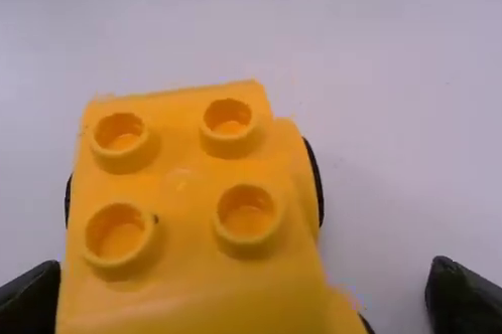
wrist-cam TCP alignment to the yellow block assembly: Left: 0.8cm, up: 2.7cm
